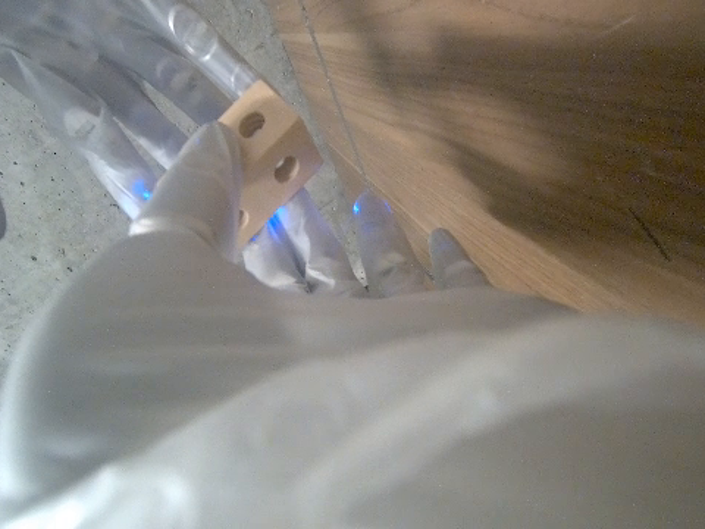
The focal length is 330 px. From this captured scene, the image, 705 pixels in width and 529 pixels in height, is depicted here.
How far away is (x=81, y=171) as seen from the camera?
54.6 cm

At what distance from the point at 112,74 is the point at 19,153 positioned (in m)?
0.549

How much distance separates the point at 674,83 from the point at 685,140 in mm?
16

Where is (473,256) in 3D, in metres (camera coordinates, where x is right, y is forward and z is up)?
(0.099, 0.274, 0.006)

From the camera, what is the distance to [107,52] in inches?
6.35

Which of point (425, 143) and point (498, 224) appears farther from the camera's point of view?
point (425, 143)

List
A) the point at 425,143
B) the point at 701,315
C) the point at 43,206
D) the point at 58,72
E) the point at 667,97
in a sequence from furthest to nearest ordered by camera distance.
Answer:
1. the point at 43,206
2. the point at 425,143
3. the point at 58,72
4. the point at 701,315
5. the point at 667,97

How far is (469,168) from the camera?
215 millimetres

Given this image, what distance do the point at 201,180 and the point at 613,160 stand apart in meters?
0.139

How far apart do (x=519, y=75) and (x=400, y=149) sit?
0.555ft

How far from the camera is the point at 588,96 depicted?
0.395 ft

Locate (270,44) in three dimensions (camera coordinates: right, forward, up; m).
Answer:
(-0.142, 0.565, 0.347)

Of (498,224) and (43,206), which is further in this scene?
(43,206)

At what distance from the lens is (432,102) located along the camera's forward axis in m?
0.216

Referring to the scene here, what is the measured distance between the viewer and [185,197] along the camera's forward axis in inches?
3.08

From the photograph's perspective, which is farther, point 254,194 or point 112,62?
point 112,62

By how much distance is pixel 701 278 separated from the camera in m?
0.115

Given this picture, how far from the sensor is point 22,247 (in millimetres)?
565

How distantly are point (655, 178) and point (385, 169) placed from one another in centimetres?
28.2

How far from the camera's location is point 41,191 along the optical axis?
0.539 m

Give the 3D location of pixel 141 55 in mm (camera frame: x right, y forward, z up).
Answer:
(-107, 163, 97)

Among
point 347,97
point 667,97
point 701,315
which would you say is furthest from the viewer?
point 347,97

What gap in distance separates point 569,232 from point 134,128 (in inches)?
8.52
